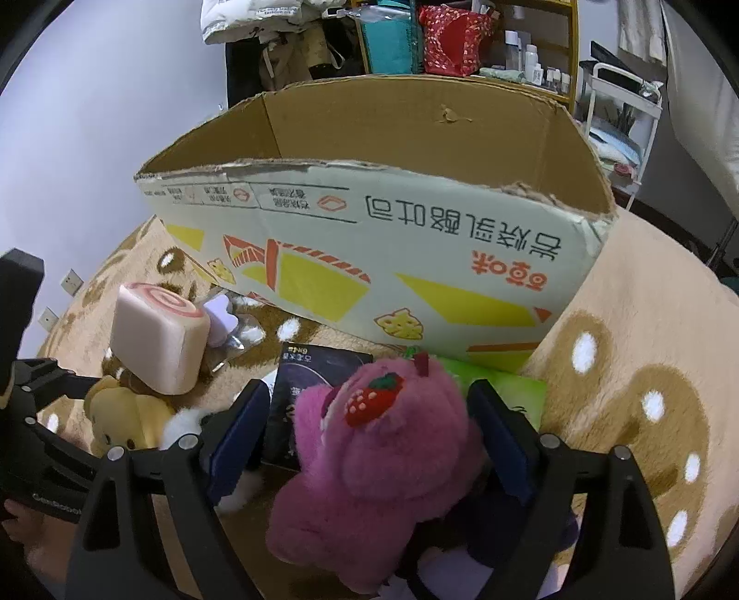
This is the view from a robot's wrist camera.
1. Between the spot at 131,255 and the spot at 149,326, which is further from where the shot was taken?
the spot at 131,255
2. How far away does the spot at 432,256 sit from the point where this was shot? Round it.
around 9 centimeters
3. How far back from the spot at 292,161 is the spot at 571,166 along the optical axis? Round it.
around 2 centimeters
4. What depth would a depth sensor at the camera report for the spot at 359,320? Round it.
around 14 centimeters
